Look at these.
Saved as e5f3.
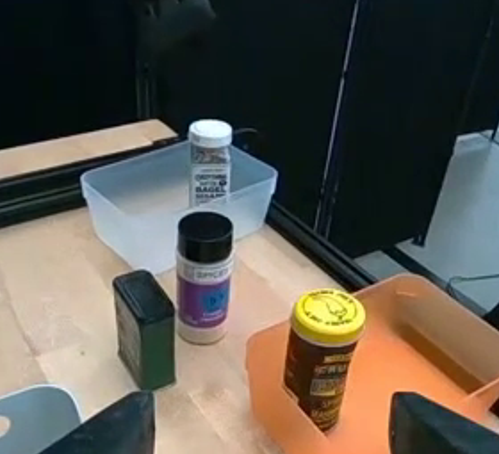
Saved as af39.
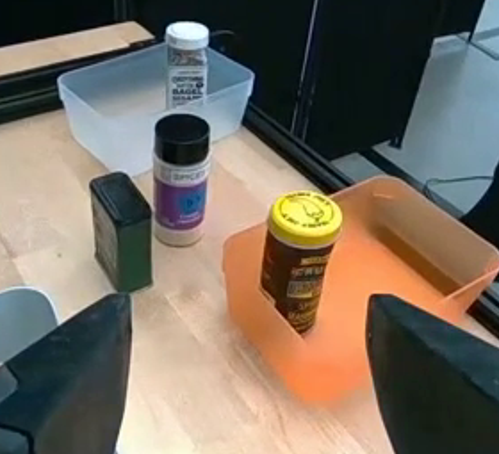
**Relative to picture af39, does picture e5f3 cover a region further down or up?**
up

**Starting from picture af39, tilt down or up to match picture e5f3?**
up

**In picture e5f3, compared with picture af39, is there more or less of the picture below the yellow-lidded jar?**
less

